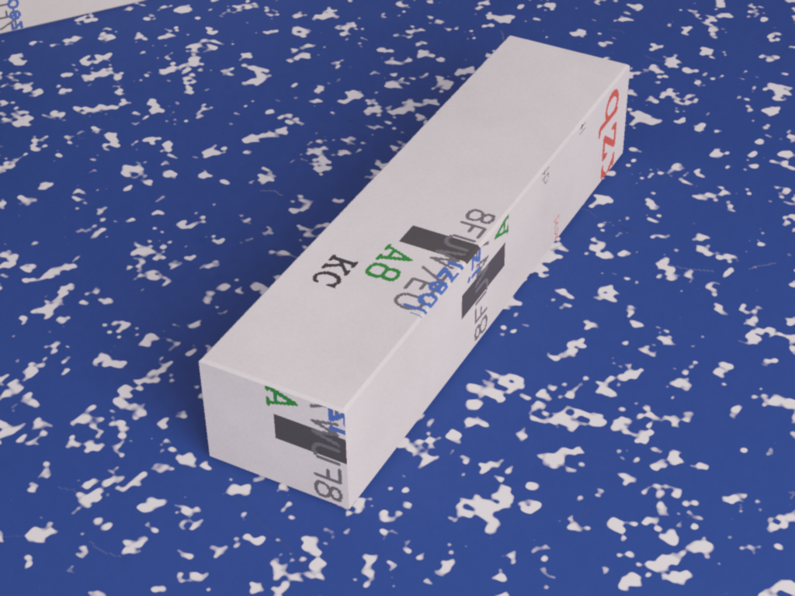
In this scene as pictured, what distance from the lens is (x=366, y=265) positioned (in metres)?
0.448

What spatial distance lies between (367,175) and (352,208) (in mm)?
75

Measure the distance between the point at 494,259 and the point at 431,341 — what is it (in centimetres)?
3.9

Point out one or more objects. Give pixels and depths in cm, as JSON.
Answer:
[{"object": "box", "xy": [412, 272], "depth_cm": 44.5}]

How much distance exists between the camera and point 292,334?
0.425 meters

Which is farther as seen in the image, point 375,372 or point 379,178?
point 379,178

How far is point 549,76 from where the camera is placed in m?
0.522

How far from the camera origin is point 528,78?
522 millimetres

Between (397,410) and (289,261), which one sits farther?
(289,261)

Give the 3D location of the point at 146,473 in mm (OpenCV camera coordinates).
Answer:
(-66, 46, 436)

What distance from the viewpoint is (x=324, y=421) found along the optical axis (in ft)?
1.339

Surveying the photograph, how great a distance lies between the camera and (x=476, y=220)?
0.463m

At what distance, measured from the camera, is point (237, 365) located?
1.364ft

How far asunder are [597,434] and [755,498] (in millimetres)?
45

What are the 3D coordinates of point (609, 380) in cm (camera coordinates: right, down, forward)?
(5.9, 2.3, 46.2)

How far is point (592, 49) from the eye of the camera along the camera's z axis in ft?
1.979
